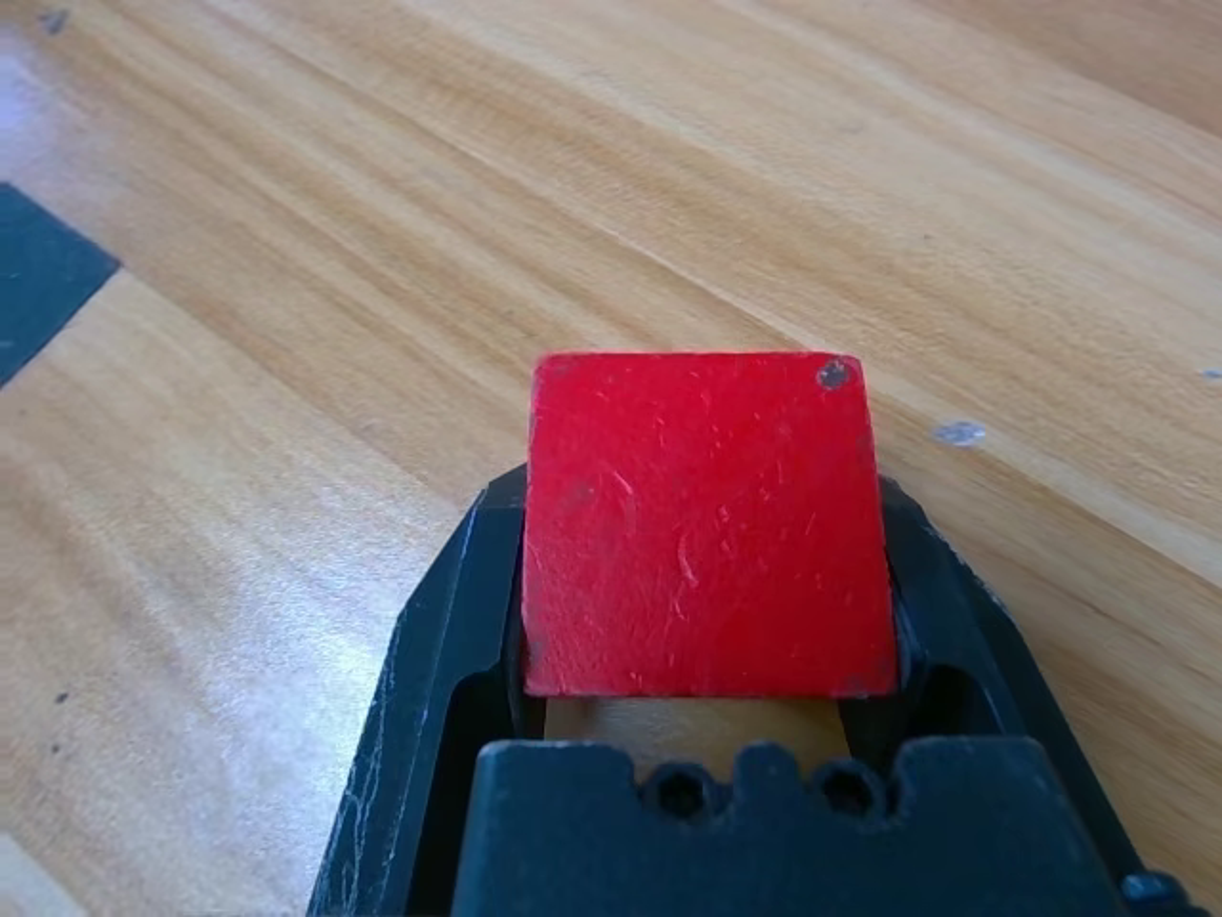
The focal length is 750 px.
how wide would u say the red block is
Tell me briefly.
roughly 0.043 meters
